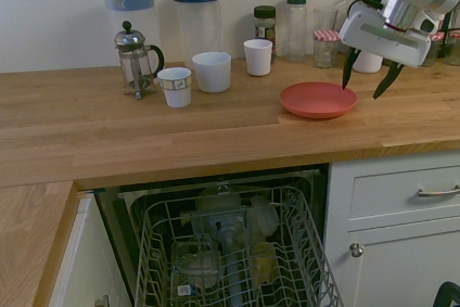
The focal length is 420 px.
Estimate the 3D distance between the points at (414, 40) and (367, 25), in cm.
11.5
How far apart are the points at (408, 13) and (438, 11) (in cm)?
7.8
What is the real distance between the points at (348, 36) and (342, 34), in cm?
1.5
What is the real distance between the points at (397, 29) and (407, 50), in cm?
6.1
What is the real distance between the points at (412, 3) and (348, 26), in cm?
14.9
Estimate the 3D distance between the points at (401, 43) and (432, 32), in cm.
6.4
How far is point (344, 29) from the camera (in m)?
0.886
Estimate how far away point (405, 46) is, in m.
0.912
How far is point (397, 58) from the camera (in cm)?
92.8
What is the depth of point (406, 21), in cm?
85.3
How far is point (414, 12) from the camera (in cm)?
84.4
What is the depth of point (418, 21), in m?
0.860
